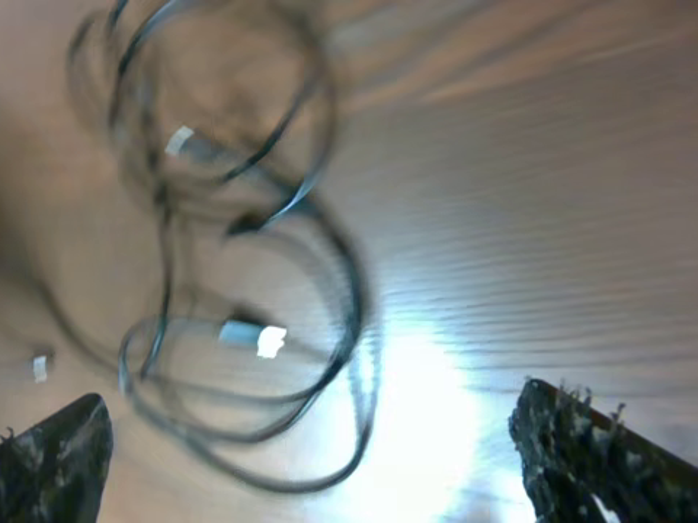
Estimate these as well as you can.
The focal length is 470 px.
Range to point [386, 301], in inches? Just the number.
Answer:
11.2
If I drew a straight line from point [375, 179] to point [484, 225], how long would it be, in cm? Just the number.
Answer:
6.4
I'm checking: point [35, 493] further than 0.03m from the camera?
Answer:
yes
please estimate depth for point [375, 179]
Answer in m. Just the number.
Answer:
0.270
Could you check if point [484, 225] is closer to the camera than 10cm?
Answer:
no
